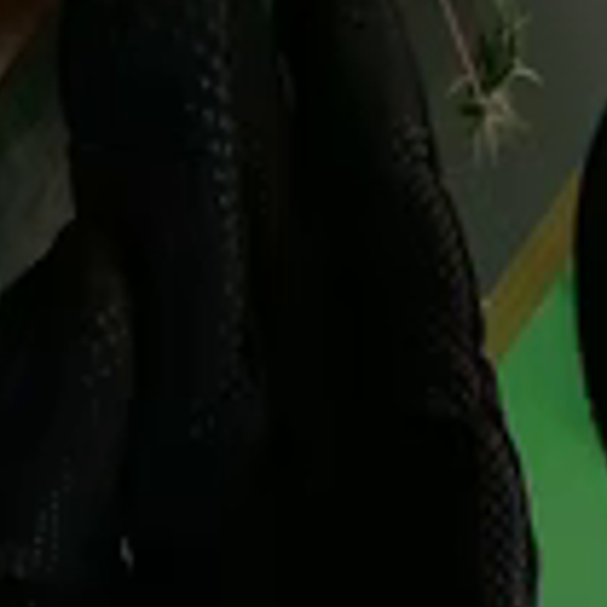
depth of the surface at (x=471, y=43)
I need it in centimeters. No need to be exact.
Approx. 21 centimeters
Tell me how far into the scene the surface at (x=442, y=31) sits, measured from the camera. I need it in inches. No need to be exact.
Approx. 8 inches
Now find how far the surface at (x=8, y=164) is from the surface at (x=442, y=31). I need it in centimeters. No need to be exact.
Approx. 13 centimeters
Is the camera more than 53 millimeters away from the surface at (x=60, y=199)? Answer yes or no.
Yes
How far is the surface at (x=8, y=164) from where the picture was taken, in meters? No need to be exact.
Approx. 0.11 meters
